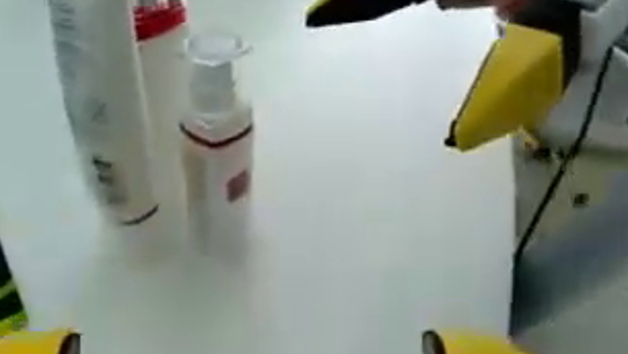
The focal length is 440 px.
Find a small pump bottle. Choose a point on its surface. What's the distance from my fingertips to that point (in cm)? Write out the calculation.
Where the fingertips would meet: pixel (244, 306), depth ≈ 12.4 cm
Small pump bottle: pixel (217, 118), depth ≈ 19.0 cm
Ahead = object depth − fingertip depth = 19.0 − 12.4 = 6.6 cm
Right of the fingertips ≈ -1.3 cm
Down from the fingertips ≈ -5.9 cm
Distance = √(ahead² + right² + down²) = √(6.6² + (-1.3)² + (-5.9)²) = 8.9 cm
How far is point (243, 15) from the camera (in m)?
0.550
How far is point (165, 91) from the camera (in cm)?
21.8
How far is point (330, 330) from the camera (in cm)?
20.6
